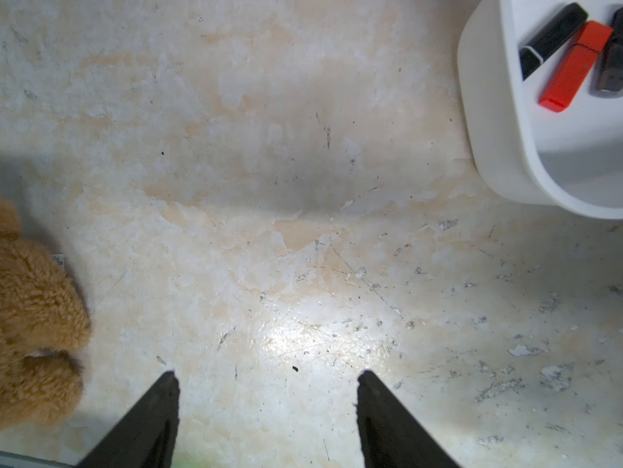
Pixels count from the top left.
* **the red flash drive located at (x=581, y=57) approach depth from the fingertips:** 15 centimeters
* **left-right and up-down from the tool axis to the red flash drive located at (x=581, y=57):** 21 centimeters to the right, 11 centimeters up
